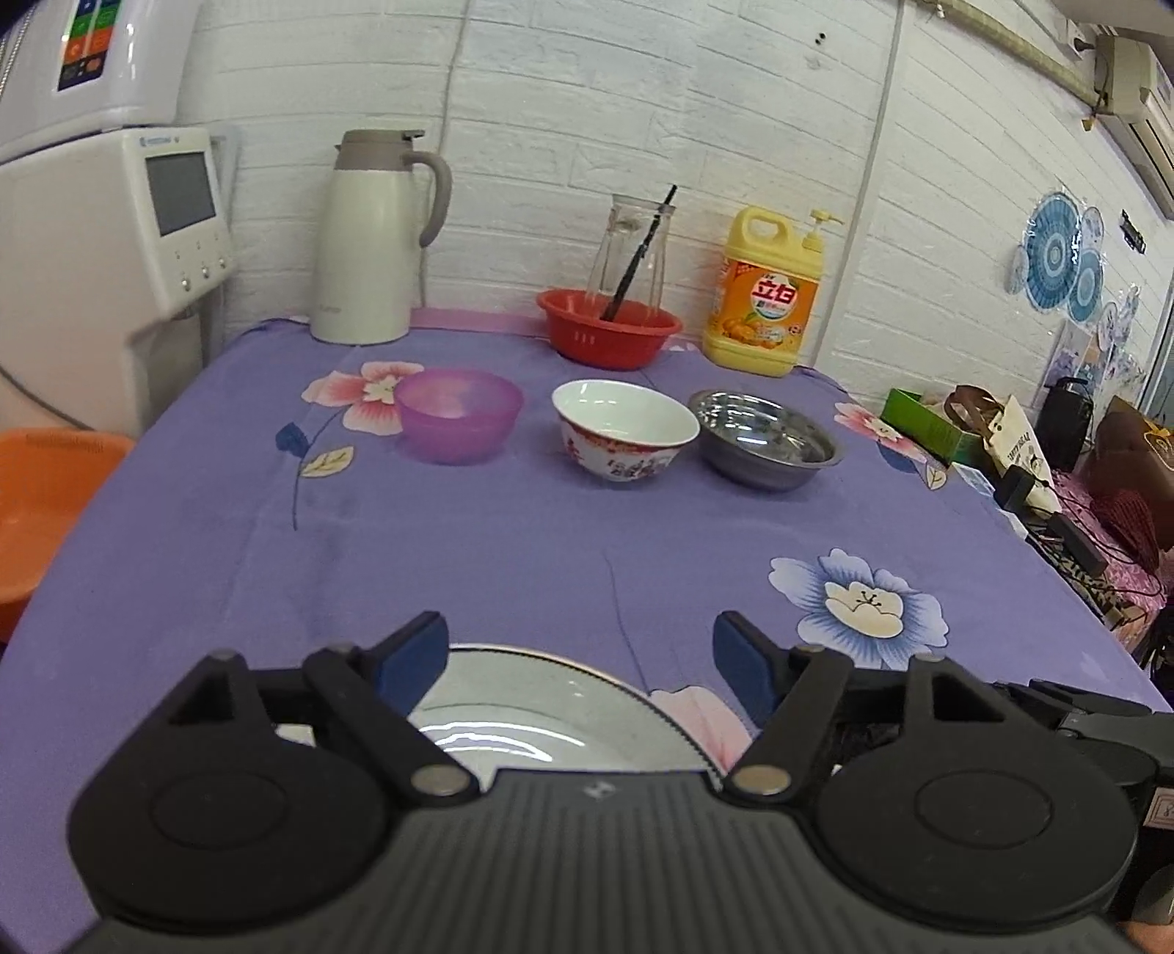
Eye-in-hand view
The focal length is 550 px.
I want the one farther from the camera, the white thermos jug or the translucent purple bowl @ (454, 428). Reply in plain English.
Given the white thermos jug and the translucent purple bowl @ (454, 428), the farther one from the lens is the white thermos jug.

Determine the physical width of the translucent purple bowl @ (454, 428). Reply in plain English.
The translucent purple bowl @ (454, 428) is approximately 8.4 centimeters in width.

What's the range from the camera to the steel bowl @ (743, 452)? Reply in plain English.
The estimated depth of the steel bowl @ (743, 452) from the camera is 41.6 centimeters.

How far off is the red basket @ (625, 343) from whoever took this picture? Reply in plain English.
The depth of the red basket @ (625, 343) is 61.6 centimeters.

